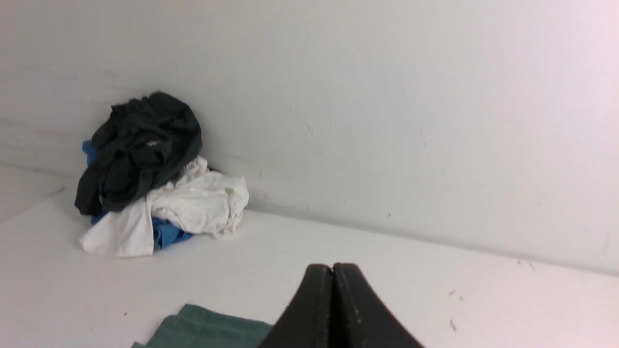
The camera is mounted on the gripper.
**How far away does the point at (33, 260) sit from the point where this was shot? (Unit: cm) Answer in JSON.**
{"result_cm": 76.1}

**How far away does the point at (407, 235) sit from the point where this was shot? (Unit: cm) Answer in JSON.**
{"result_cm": 82.6}

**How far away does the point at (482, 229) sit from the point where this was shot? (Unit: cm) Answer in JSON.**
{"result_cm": 77.1}

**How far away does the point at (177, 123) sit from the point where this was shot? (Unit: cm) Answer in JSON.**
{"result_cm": 84.0}

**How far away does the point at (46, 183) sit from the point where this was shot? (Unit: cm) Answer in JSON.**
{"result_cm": 104.6}

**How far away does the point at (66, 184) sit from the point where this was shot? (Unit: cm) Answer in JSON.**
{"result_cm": 103.5}

